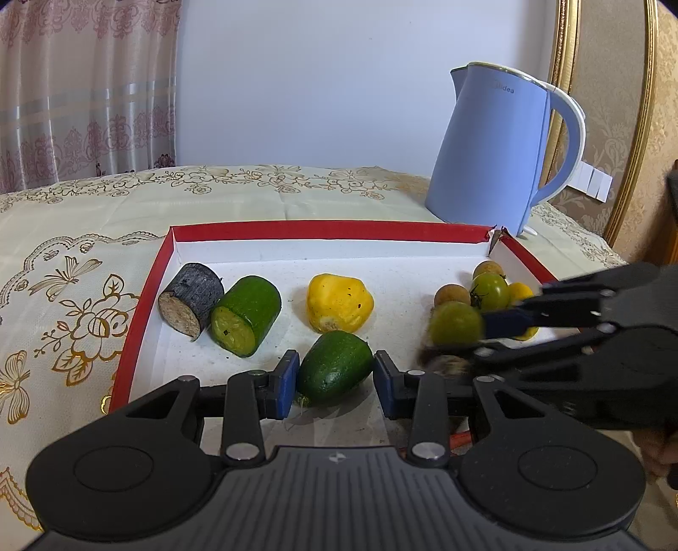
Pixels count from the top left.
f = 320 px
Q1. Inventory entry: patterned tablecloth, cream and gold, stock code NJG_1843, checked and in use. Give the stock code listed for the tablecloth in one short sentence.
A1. The tablecloth's stock code is NJG_1843.

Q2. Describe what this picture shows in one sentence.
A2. A black gripper holds a dark green, rounded item over a red-rimmed white tray of other vegetable-like or fruit-like items, on a table with a patterned cloth and a blue kettle, while another black gripper reaches in from the right.

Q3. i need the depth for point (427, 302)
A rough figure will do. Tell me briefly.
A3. The camera sees point (427, 302) at a depth of 0.24 m.

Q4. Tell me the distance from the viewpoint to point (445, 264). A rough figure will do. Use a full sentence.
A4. The distance between the camera and point (445, 264) comes out to 0.29 m.

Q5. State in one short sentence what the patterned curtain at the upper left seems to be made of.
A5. The curtain seems to be made of fabric.

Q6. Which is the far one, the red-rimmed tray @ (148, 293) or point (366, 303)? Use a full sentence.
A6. Given the red-rimmed tray @ (148, 293) and point (366, 303), the farther one from the lens is point (366, 303).

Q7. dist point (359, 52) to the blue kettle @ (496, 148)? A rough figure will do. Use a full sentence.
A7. In the real scene, point (359, 52) and the blue kettle @ (496, 148) are separated by 0.71 m, point to point.

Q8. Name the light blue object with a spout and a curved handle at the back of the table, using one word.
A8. Kettle

